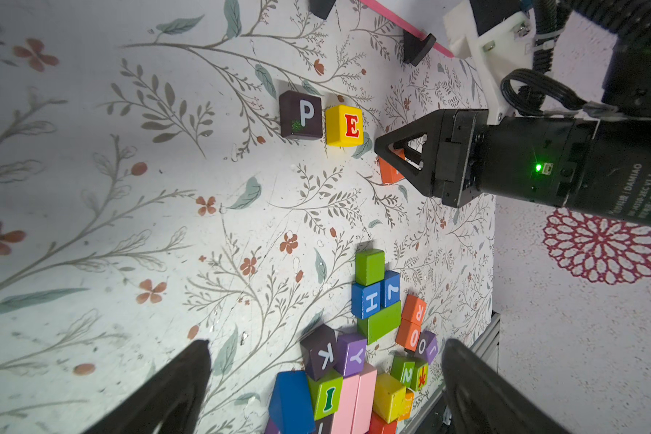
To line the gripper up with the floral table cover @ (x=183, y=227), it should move 96 mm left and 12 mm up.
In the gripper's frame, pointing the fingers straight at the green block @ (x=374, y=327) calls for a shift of 40 mm right and 131 mm down.
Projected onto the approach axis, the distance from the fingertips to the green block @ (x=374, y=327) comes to 119 mm.
